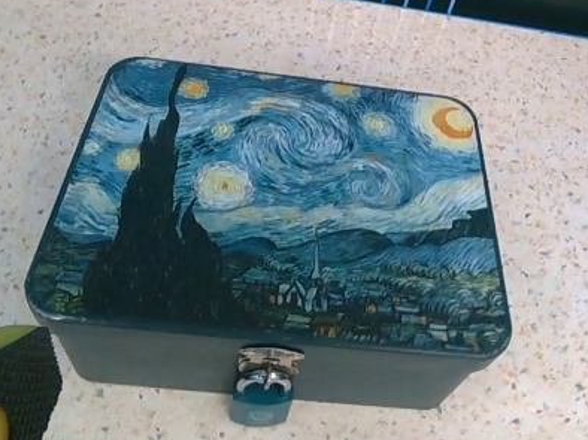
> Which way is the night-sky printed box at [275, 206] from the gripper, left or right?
left
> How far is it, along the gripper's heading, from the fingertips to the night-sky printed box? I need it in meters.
0.127
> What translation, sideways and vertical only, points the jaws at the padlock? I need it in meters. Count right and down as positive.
(-0.029, +0.122)
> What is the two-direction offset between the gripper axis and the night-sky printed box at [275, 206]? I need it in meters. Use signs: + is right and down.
(-0.025, +0.054)
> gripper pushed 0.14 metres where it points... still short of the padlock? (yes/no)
no
